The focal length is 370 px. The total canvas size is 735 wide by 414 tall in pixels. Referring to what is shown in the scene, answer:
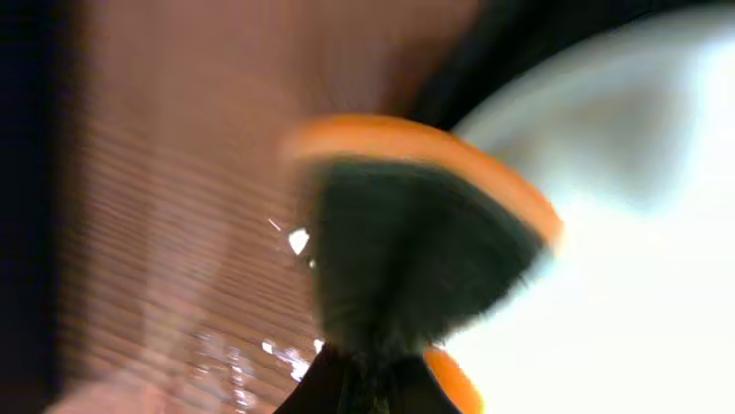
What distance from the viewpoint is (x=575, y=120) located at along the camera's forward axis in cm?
10.7

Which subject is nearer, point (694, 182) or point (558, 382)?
point (694, 182)

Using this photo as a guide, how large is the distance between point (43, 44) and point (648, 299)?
21.6 centimetres

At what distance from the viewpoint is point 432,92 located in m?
0.113

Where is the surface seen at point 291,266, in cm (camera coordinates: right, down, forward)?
(-2.9, 2.1, 13.6)

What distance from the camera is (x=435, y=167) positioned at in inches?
4.49

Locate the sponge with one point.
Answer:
[414,253]

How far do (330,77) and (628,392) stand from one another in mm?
146

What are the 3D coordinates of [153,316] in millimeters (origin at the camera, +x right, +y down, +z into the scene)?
(-87, 44, 149)

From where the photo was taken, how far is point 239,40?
117 mm

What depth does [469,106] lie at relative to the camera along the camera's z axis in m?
0.110

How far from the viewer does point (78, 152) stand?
0.439ft

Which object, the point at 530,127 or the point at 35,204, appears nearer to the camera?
the point at 530,127

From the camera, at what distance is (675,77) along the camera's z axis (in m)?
0.102

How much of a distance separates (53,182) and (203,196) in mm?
60

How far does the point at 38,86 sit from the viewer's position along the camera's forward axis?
0.418 feet

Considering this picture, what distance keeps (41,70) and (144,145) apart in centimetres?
4.1

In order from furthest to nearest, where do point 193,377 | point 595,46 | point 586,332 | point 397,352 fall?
point 193,377 → point 586,332 → point 595,46 → point 397,352
